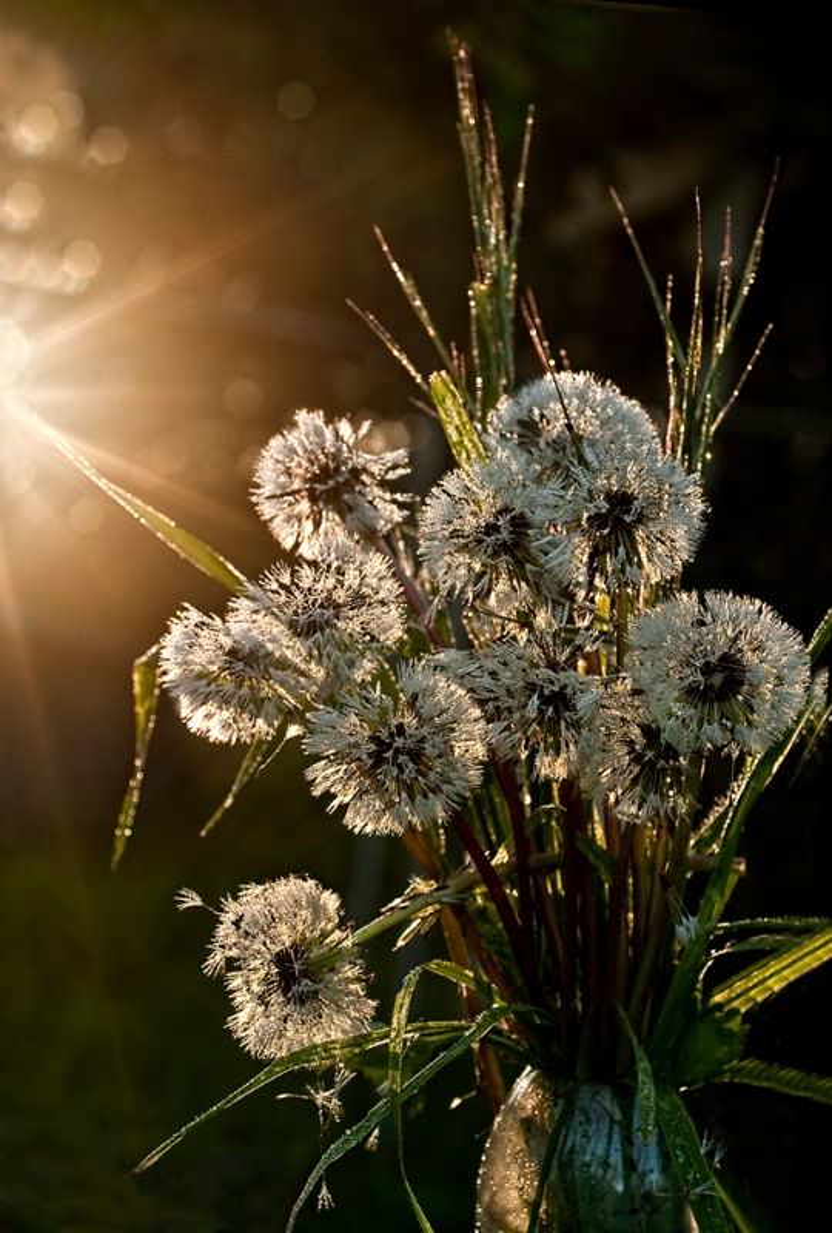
**Depth estimate for the dandelion seed at pixel (288, 967), please. In cm, please.**
47.0 cm

**Can I get the width of the flower stem at pixel (503, 910)? In cm, please.**
0.4 cm

**how wide would u say the dandelion seed at pixel (288, 967) is
In cm, please.**
3.8 cm

